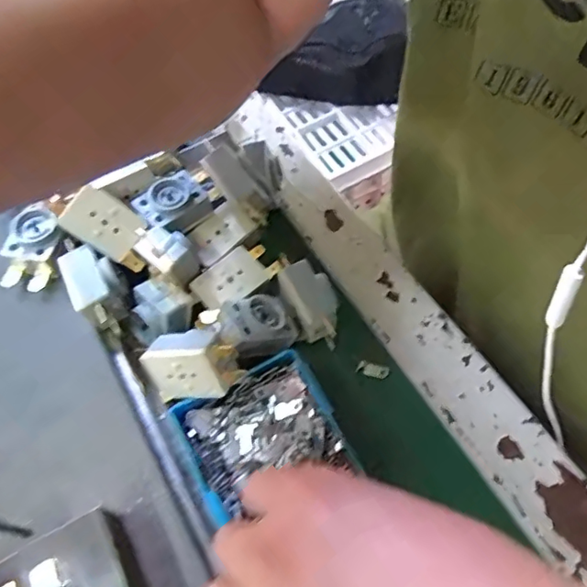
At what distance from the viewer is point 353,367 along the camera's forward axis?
29.5cm

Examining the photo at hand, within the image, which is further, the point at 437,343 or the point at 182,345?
the point at 437,343

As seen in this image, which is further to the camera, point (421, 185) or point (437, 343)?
point (421, 185)

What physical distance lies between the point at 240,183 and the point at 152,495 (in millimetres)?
176

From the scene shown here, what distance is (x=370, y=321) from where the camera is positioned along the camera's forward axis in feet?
1.001

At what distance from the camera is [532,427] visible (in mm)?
270

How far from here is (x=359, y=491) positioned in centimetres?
17.8

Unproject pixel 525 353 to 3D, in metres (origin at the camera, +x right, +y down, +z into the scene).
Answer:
(0.124, 0.032, 0.288)

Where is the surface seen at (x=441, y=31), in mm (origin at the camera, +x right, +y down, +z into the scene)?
(69, -122, 249)

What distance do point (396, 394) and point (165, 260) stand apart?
0.141 metres

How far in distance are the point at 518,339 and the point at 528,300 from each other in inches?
1.08

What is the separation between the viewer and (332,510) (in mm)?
171

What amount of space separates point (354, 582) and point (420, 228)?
240mm

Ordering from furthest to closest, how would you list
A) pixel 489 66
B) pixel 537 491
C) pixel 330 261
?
pixel 330 261 → pixel 537 491 → pixel 489 66

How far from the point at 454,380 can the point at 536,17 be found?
0.173 meters

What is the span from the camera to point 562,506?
0.829 ft

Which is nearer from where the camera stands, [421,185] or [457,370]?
[457,370]

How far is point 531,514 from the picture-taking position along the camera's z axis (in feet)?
0.824

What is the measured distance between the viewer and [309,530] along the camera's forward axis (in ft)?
0.548

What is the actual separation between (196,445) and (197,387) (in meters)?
0.031

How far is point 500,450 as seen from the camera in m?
0.266

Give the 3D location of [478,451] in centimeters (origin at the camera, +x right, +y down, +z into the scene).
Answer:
(9.1, 7.8, 26.6)

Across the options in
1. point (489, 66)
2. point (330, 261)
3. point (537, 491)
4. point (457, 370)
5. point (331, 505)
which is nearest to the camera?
point (331, 505)
